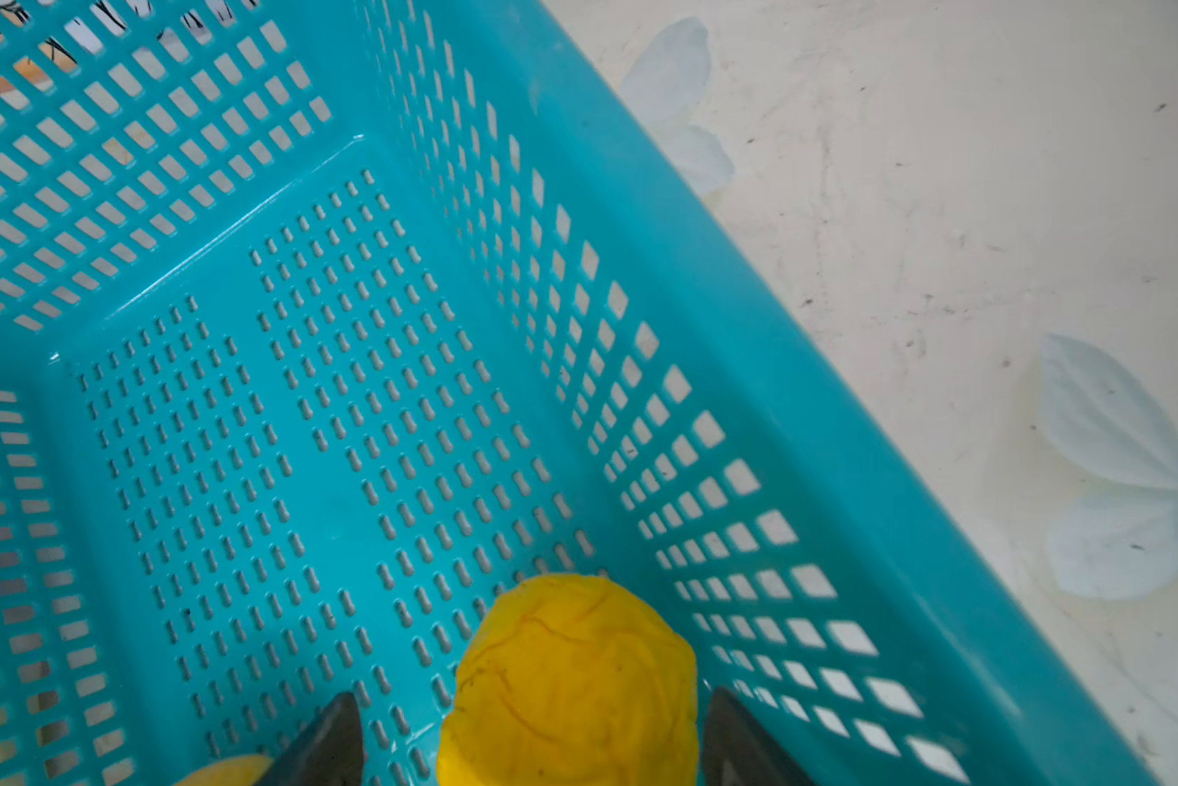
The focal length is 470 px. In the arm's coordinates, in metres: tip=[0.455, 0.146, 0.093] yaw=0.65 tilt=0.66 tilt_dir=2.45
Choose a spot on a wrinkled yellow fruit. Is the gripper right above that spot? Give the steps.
Wrinkled yellow fruit: pixel (570, 741)
Going straight down, the gripper lands at: (537, 695)
Offset right in the image ≈ 0.008 m
Offset up in the image ≈ -0.008 m
Image right, in the arm's axes = (cos(yaw), sin(yaw)) = (cos(0.65), sin(0.65)) = (0.796, 0.605)
Image up, in the arm's axes = (-sin(yaw), cos(yaw)) = (-0.605, 0.796)
Move = offset right × image right + offset up × image up = 0.008 × (0.796, 0.605) + (-0.008) × (-0.605, 0.796) = (0.011, -0.002) m
Target = tip + move = (0.455, 0.146) + (0.011, -0.002) = (0.466, 0.144) m
Length of the move = √(0.011² + (-0.002)²) = 0.011 m
Lined up (within 0.02 m)? 0.011 < 0.02, so yes
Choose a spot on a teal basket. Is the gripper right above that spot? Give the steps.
Teal basket: pixel (331, 341)
Going straight down, the gripper lands at: (537, 695)
Offset right in the image ≈ -0.099 m
Offset up in the image ≈ 0.112 m
Image right, in the arm's axes = (cos(yaw), sin(yaw)) = (cos(0.65), sin(0.65)) = (0.796, 0.605)
Image up, in the arm's axes = (-sin(yaw), cos(yaw)) = (-0.605, 0.796)
Move = offset right × image right + offset up × image up = -0.099 × (0.796, 0.605) + 0.112 × (-0.605, 0.796) = (-0.147, 0.029) m
Target = tip + move = (0.455, 0.146) + (-0.147, 0.029) = (0.308, 0.175) m
Length of the move = √((-0.147)² + 0.029²) = 0.150 m
Lined up (within 0.02 m)? 0.150 ≥ 0.02, so no
